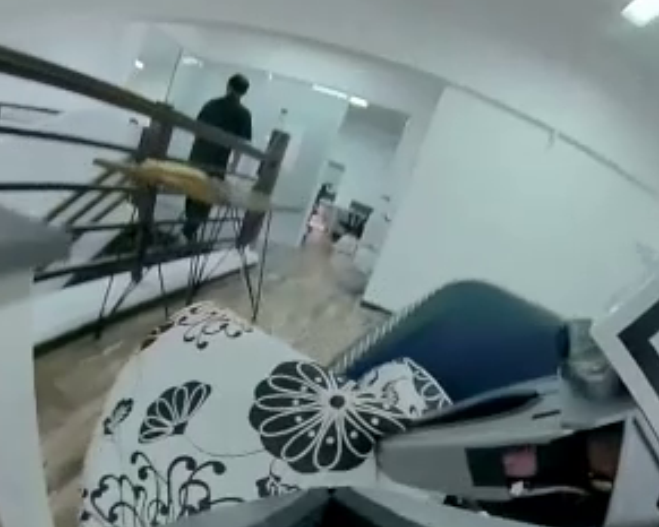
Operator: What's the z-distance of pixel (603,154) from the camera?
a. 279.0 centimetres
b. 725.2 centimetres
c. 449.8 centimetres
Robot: a
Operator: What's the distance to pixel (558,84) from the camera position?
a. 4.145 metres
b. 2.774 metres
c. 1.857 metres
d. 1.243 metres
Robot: b
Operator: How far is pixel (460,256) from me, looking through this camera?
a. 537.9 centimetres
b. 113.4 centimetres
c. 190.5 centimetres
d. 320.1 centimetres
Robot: d
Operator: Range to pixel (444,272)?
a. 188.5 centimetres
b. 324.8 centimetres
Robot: b
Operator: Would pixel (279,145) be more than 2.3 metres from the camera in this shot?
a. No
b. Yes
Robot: b
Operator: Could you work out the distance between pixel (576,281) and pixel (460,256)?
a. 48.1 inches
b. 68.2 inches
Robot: a
